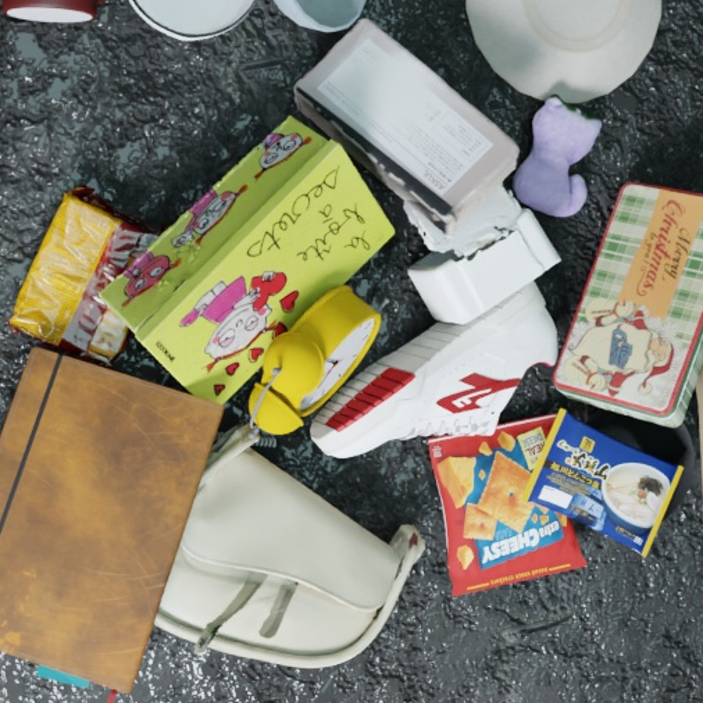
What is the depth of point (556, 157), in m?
1.122
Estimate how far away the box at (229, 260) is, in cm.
103.6
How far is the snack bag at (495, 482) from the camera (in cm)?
115.8
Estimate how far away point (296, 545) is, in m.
0.993
